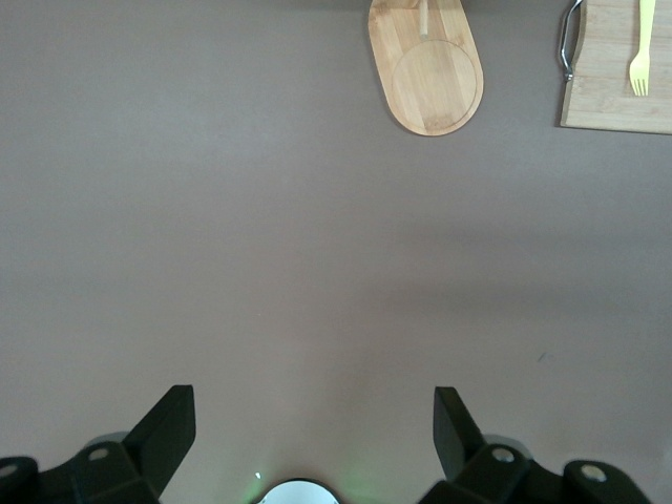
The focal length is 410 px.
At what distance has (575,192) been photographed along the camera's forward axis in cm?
60.8

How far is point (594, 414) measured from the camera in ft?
2.23

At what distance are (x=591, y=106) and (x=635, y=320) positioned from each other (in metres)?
0.35

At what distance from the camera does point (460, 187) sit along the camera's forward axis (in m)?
0.61

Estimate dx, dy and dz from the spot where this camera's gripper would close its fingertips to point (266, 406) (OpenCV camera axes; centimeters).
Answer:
(-11.2, 19.0, 51.6)

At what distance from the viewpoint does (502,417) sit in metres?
0.68

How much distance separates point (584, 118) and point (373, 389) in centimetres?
51.7

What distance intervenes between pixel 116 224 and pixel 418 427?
589mm

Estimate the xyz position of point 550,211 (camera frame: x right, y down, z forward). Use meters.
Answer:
(0.320, -0.068, 0.614)

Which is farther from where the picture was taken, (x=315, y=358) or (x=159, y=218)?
(x=315, y=358)

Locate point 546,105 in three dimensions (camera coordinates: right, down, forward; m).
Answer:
(0.299, -0.218, 0.583)

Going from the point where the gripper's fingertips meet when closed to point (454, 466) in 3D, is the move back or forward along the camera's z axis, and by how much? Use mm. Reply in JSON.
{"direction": "back", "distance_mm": 41}

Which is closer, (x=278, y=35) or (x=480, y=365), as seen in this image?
(x=278, y=35)

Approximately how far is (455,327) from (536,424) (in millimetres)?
230

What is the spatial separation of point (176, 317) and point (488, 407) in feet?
1.75

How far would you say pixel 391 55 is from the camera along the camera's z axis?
0.56 meters

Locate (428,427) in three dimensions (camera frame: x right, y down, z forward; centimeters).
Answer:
(15.2, 29.1, 68.7)

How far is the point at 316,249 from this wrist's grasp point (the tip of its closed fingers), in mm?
470

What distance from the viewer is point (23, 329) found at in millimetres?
655

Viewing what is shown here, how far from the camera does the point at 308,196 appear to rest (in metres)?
0.61

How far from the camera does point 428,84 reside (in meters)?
0.57

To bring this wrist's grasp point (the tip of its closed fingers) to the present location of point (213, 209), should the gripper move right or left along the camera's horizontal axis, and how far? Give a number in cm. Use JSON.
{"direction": "left", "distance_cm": 18.0}

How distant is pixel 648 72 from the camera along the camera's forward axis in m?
0.56

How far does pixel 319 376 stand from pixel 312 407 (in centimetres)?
5.9

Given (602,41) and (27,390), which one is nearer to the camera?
(602,41)
